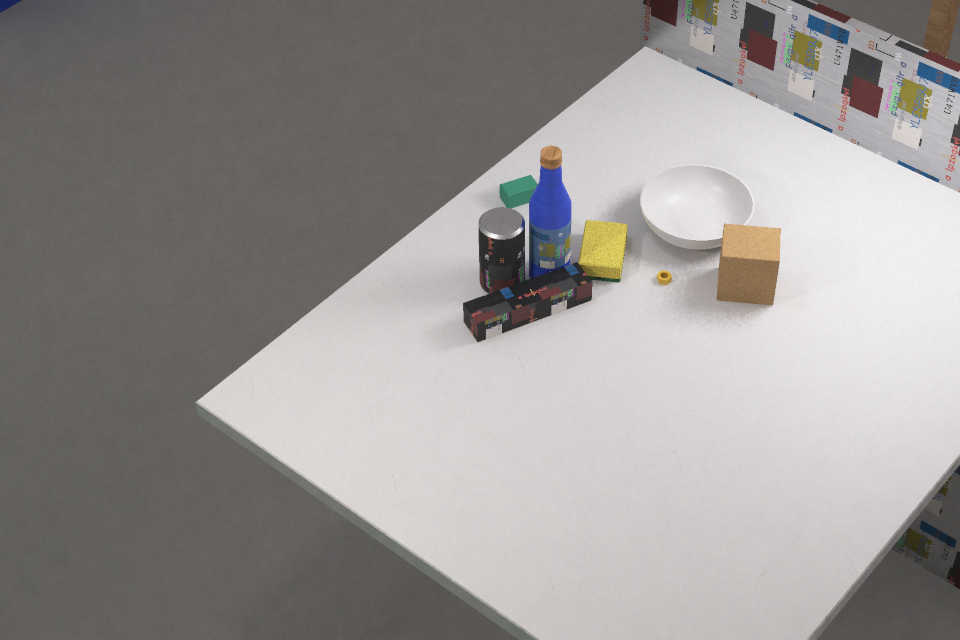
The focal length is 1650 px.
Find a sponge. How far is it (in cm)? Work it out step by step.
Pixel: (603, 250)
Edges: (581, 247), (624, 253)
Size in pixels = √((624 - 581)² + (253 - 247)²) = 43 px
Actual size ≈ 6.3 cm
Distance from the camera = focal length · actual size / size in pixels = 1650 · 6.3 / 43 = 241.7 cm
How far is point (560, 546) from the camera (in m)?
2.077
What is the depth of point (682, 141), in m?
2.622
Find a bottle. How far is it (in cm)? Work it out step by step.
Pixel: (549, 217)
Edges: (529, 212), (571, 212)
Size in pixels = 571 - 529 = 42 px
Actual size ≈ 5.9 cm
Distance from the camera = focal length · actual size / size in pixels = 1650 · 5.9 / 42 = 231.8 cm
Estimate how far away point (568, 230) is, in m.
2.335
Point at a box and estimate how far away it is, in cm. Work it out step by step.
Pixel: (749, 264)
Edges: (745, 302), (752, 226)
Size in pixels = √((752 - 745)² + (302 - 226)²) = 76 px
Actual size ≈ 11.0 cm
Distance from the camera = focal length · actual size / size in pixels = 1650 · 11.0 / 76 = 238.8 cm
